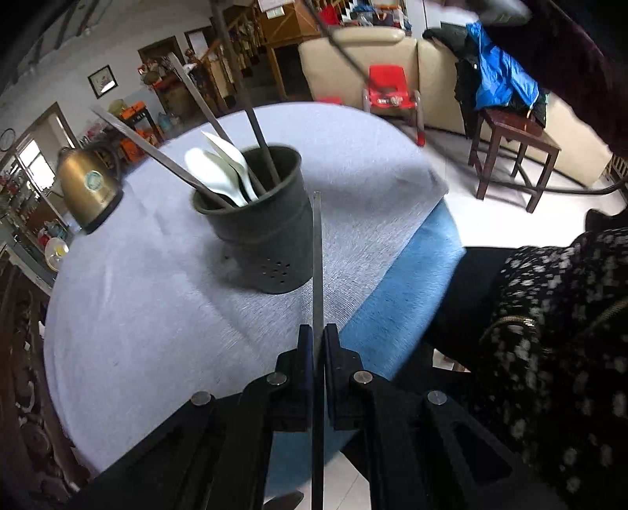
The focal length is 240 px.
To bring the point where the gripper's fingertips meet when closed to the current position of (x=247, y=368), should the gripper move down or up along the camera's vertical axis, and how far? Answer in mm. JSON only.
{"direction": "down", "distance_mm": 42}

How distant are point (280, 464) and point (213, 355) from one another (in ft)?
0.347

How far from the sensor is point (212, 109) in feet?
8.291

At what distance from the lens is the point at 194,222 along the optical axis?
0.300m

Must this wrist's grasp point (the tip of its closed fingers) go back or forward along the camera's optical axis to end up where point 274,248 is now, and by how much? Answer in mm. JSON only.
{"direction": "forward", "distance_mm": 34}

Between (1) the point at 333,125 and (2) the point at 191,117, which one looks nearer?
(1) the point at 333,125

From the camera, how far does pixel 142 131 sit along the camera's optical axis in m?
2.785

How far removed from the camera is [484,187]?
0.978 m

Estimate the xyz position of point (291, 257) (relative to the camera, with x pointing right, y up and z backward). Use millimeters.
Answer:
(-16, 9, -179)

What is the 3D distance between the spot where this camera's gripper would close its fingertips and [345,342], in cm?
4.9

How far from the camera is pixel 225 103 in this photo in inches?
97.57

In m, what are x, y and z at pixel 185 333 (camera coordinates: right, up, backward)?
(-0.123, -0.062, -0.203)

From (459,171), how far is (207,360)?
1.558 meters

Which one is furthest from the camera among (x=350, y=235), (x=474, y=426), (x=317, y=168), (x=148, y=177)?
(x=148, y=177)

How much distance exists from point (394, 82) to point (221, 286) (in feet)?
5.899

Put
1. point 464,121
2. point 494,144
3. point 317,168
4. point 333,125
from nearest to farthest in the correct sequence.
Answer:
1. point 317,168
2. point 333,125
3. point 494,144
4. point 464,121

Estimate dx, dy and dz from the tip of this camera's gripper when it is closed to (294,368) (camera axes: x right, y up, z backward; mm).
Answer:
(-7, -3, 44)

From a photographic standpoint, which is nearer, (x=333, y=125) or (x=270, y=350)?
(x=270, y=350)

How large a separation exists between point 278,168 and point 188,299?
0.159 meters

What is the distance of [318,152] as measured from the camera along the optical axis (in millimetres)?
339

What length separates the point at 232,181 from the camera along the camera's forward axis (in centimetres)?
16.1

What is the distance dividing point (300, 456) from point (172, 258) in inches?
10.32

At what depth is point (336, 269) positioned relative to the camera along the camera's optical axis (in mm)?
208

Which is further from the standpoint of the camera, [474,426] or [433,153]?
[433,153]

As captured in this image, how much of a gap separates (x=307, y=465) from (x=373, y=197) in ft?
0.851

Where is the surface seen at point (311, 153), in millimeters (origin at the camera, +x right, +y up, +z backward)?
(-2, 179, -342)

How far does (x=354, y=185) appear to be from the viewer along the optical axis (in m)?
0.273
